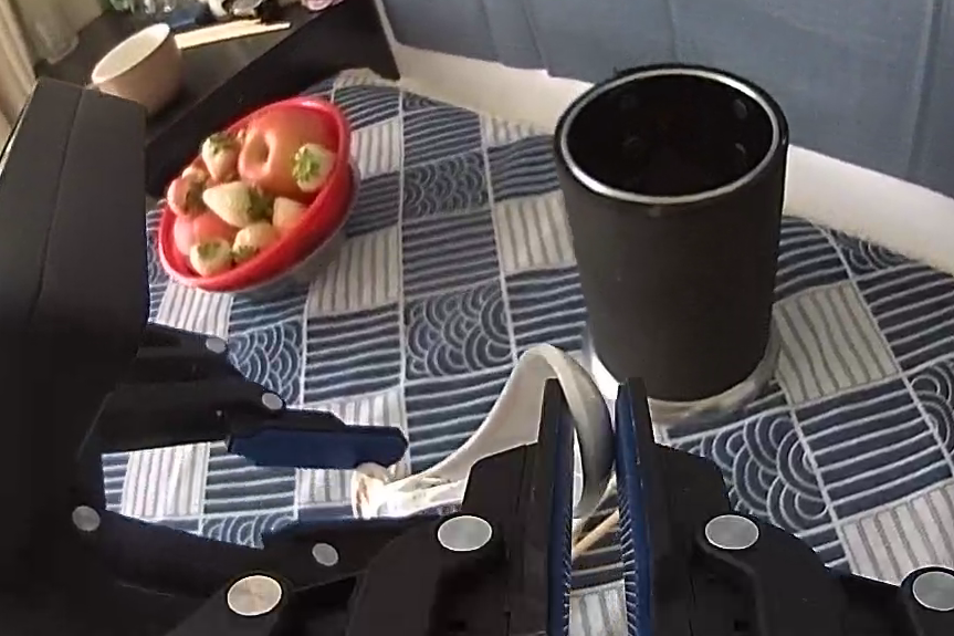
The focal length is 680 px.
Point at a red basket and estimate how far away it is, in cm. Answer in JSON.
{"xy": [326, 212], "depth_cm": 44.5}
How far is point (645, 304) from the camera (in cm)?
31.6
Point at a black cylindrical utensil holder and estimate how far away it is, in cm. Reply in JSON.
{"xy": [670, 158], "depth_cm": 35.8}
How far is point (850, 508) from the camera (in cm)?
31.8
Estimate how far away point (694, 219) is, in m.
0.272
